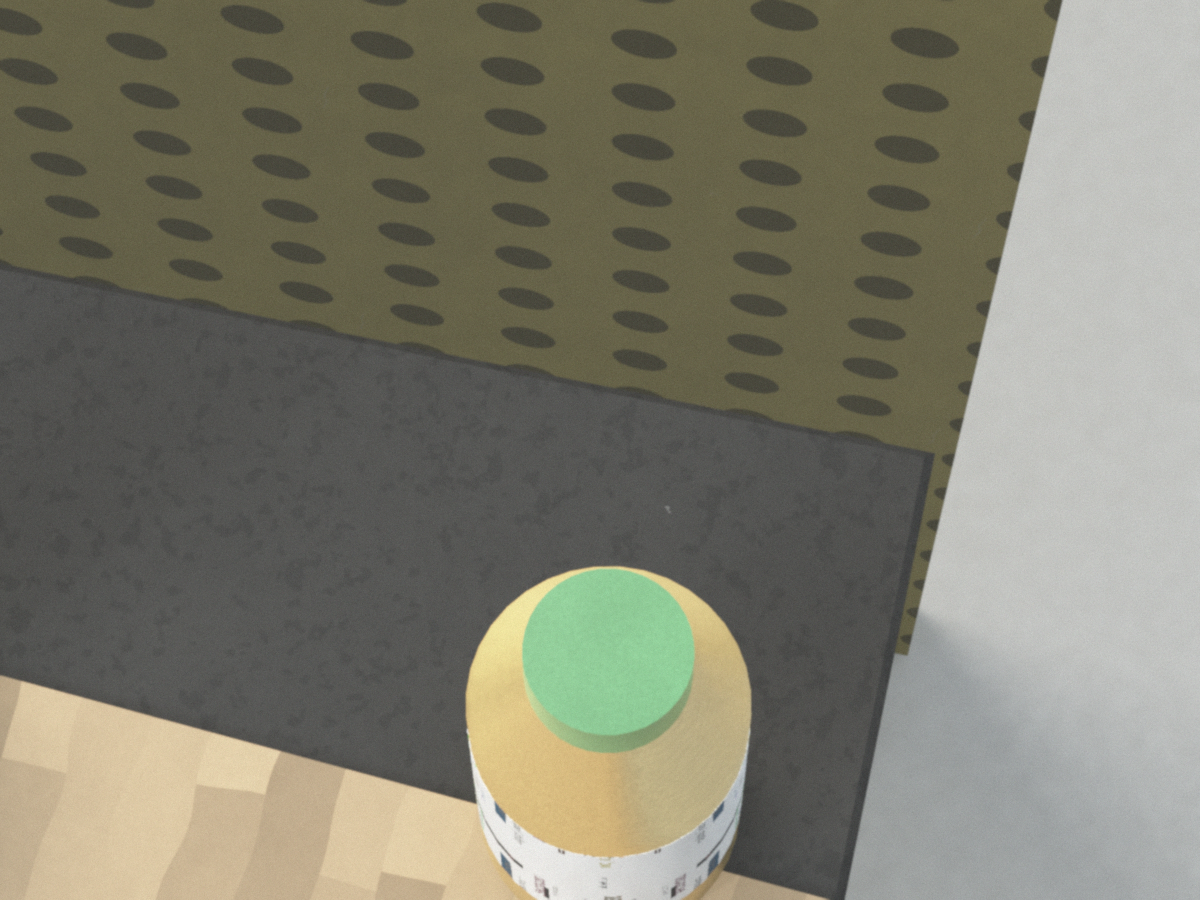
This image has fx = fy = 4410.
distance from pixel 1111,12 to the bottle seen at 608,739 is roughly 110.2 centimeters
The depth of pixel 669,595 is 76.9 centimeters.
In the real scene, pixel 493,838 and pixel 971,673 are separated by 90.7 centimeters, point to point.
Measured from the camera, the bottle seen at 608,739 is 76.4 centimeters away.
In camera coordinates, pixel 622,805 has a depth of 78.5 centimeters.
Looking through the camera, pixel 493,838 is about 84.3 centimeters away.
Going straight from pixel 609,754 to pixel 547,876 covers 6.2 centimeters.
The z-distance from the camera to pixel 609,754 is 77.6 centimeters.
